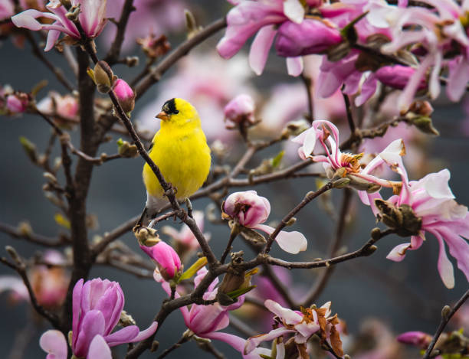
From where this photo was taken, how far away is the open blossom at (340, 158) in cm?
62.9 cm
Can you estimate how wide the flower bud at (306, 37) actually is in cm?
2.5 cm
Length of the flower bud at (306, 37) (longest side) in cm?
4.7 cm
What is the distance between the camera and the flower bud at (306, 37) in cm?
58.4 cm
